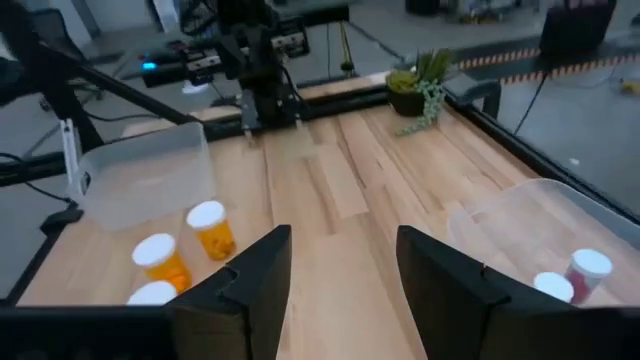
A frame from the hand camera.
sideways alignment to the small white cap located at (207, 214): left 0.144 metres
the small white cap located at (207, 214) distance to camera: 0.391 metres
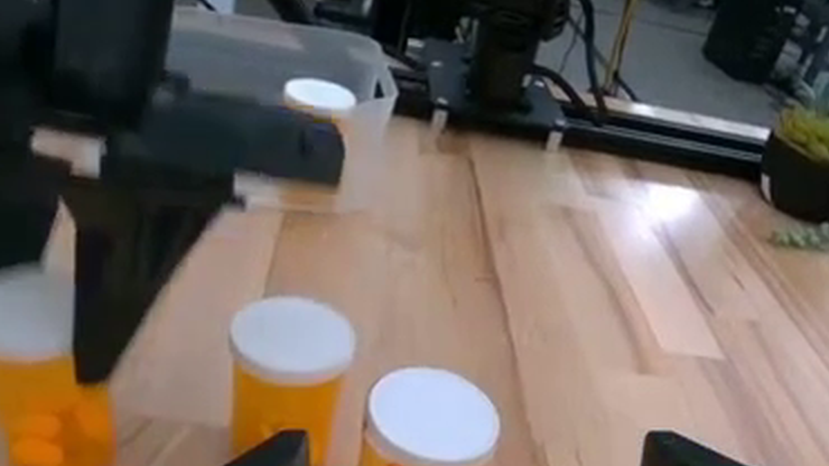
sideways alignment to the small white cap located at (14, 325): left 0.143 metres
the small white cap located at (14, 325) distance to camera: 0.239 metres
